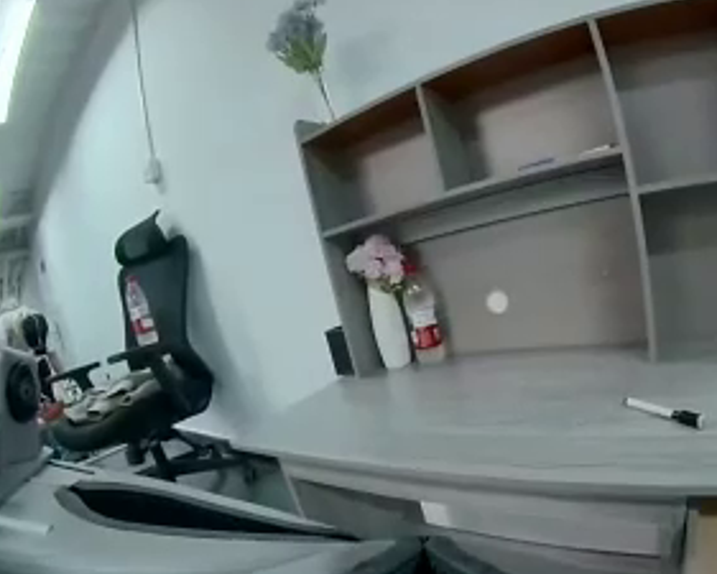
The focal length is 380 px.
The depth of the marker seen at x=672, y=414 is 0.325 meters.
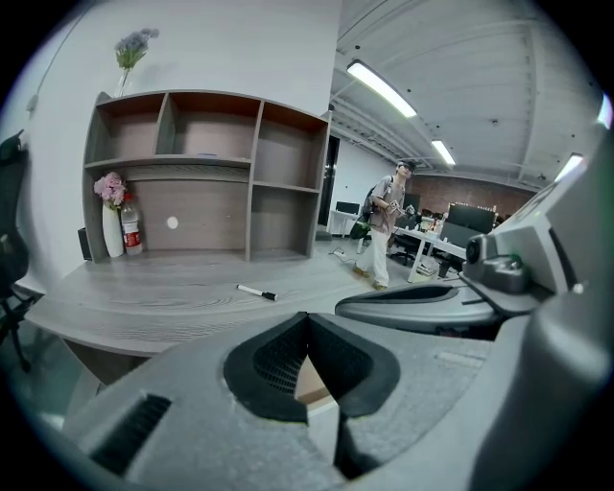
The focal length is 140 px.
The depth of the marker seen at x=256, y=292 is 0.341 meters.
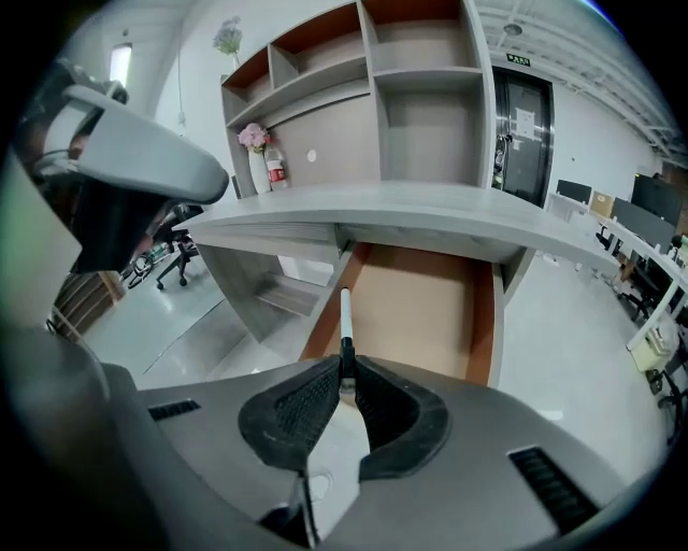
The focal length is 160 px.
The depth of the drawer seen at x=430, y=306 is 0.190 meters.
